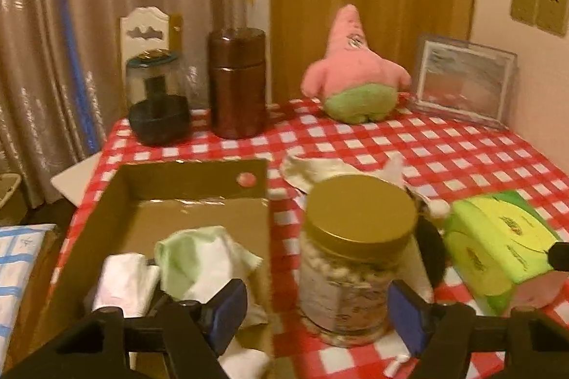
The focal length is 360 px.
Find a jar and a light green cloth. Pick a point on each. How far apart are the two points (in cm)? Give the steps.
Jar: at (359, 218), depth ≈ 27.5 cm
Light green cloth: at (178, 254), depth ≈ 32.2 cm
Gap across the image ≈ 16.7 cm
Depth gap = 32.2 − 27.5 = 4.7 cm
Distance = √(gap across the image² + depth gap²) = √(16.7² + 4.7²) = 17.3 cm
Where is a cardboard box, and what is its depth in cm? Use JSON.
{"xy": [496, 238], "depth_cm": 32.8}
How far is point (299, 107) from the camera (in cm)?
75.8
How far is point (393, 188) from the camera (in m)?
0.310
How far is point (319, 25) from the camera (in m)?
0.711
